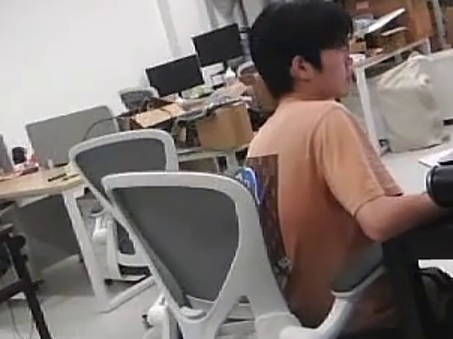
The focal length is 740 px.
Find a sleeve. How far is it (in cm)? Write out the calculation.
Position in the image: (351, 168)
Opposite edges: (322, 178), (372, 147)
Size in the image = sqrt((372 - 322)**2 + (178 - 147)**2) = 59 px
Physical size ~ 12.2 cm
Distance from the camera = focal length * physical size / size in the image = 740 * 12.2 / 59 = 153.0 cm
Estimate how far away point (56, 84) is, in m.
5.671
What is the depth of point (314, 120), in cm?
164.7
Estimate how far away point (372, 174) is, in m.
1.530
